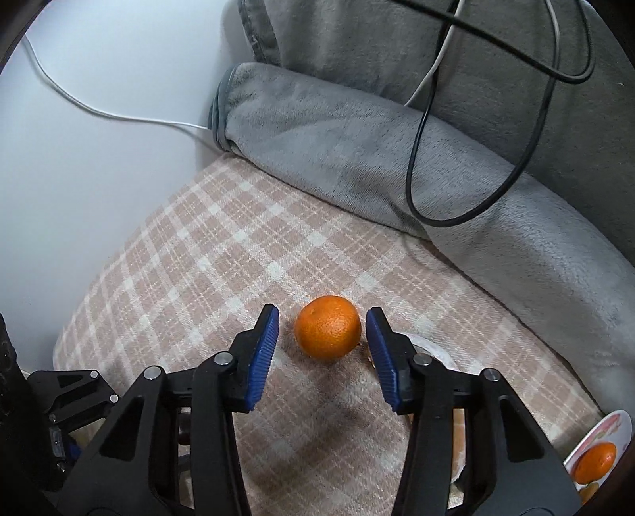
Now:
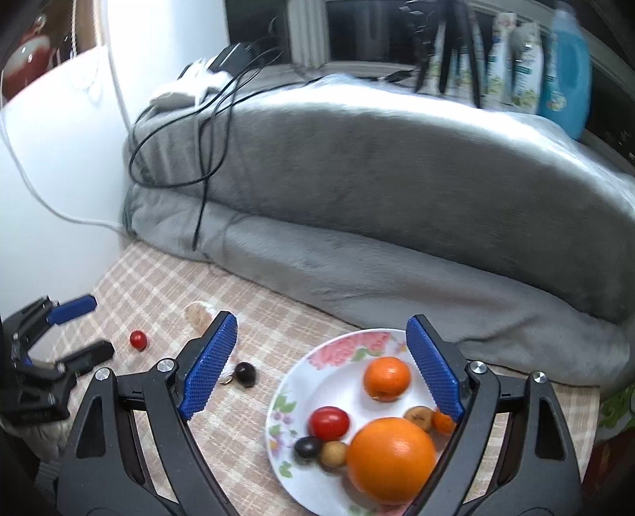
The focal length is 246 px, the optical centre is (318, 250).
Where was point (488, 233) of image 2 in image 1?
out of view
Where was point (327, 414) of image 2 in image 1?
out of view
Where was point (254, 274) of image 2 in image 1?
[518, 294]
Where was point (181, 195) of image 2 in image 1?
[352, 89]
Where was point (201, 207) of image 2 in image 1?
[419, 124]
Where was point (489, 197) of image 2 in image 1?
out of view
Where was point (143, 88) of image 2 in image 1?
out of view
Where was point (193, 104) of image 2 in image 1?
out of view
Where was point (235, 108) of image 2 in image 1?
out of view
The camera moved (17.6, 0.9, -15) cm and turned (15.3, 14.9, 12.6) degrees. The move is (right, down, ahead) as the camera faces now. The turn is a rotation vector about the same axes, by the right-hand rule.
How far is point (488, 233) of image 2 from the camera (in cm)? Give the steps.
Match in image 1: out of view, so can't triangulate
Estimated depth: about 17.2 cm
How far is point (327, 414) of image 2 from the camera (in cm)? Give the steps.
Match in image 1: out of view, so can't triangulate
Estimated depth: about 16.2 cm
